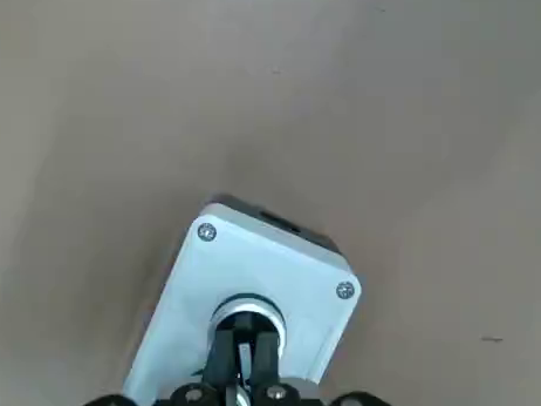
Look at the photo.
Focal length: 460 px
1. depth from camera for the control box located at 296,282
Its depth is about 6.8 inches.
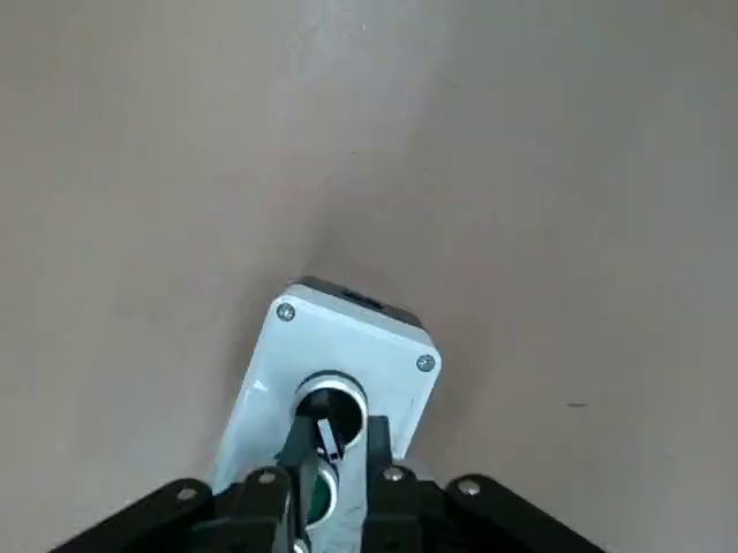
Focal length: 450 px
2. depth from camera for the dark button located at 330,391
Its depth is about 6.4 inches.
